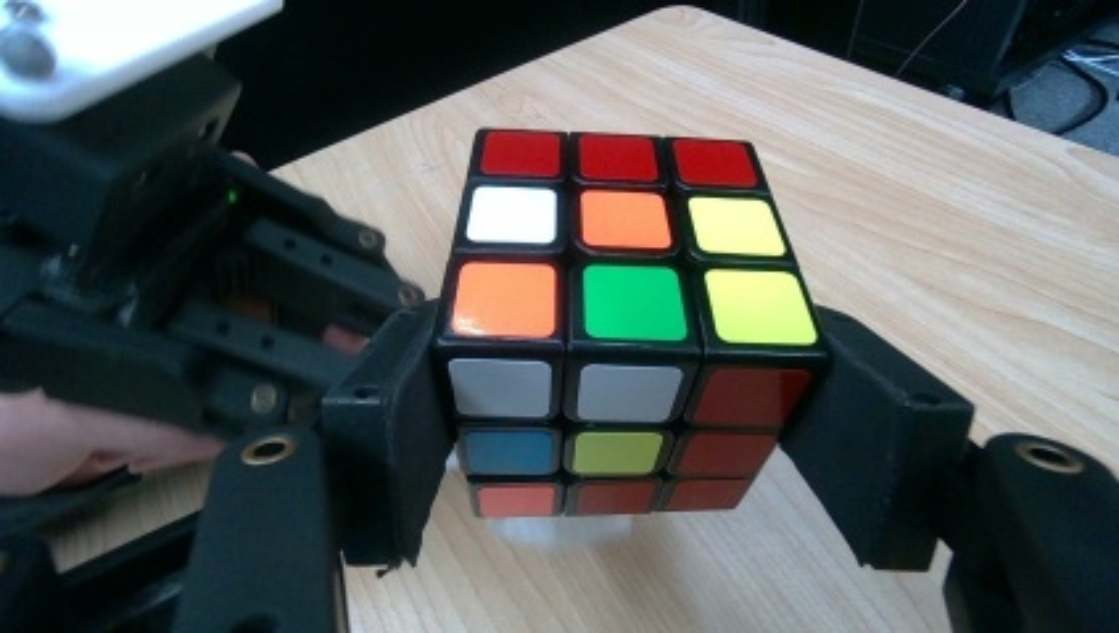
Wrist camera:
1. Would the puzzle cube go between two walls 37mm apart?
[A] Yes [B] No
B
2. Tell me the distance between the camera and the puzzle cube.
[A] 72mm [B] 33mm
A
